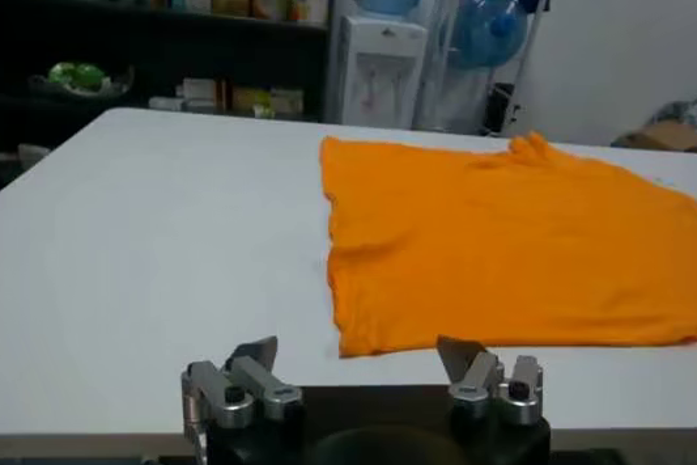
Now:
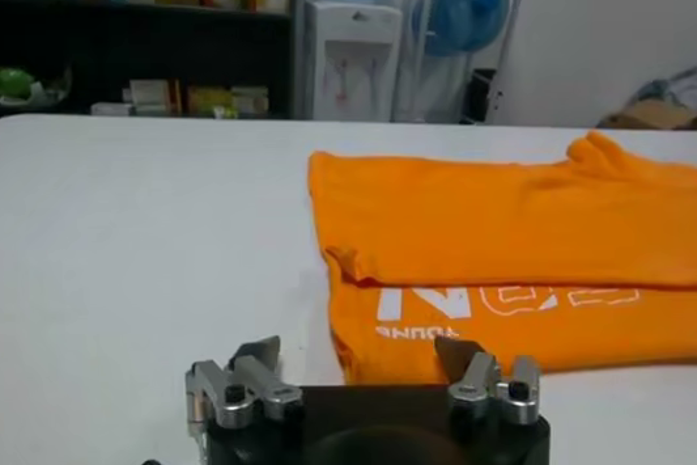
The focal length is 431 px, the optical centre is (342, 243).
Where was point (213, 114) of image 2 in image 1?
[253, 112]
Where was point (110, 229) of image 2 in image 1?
[189, 187]
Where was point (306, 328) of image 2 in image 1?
[306, 248]
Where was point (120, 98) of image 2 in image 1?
[174, 94]
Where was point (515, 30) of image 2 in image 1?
[538, 49]
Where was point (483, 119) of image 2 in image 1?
[498, 130]
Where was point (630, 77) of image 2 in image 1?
[650, 98]
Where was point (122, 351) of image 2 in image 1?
[201, 249]
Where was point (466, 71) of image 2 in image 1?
[488, 85]
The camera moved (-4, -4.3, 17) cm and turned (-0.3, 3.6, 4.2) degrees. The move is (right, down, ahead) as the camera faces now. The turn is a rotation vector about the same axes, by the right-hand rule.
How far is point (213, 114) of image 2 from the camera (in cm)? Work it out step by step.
Same point in image 1: (253, 112)
Lens distortion: small
Corrected for the turn = (253, 112) rotated by (0.3, -3.6, -4.2) degrees = (215, 115)
Parallax in x = 215 - 213 = 2 px, too small to triangulate
Estimated depth ≈ 161.2 cm
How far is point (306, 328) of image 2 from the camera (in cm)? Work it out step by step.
Same point in image 1: (306, 248)
Lens distortion: small
Corrected for the turn = (306, 248) rotated by (0.3, -3.6, -4.2) degrees = (279, 249)
Parallax in y = 249 - 328 = -79 px
Pixels from centre = 249 - 243 = 6 px
Depth = (focal length × move down - pixels from centre × move ahead) / parallax = (431 × (-4.3) - 6 × 17) / (-79) = (-1853.3 - 102) / (-79) = -1955.3 / (-79) = 24.8 cm
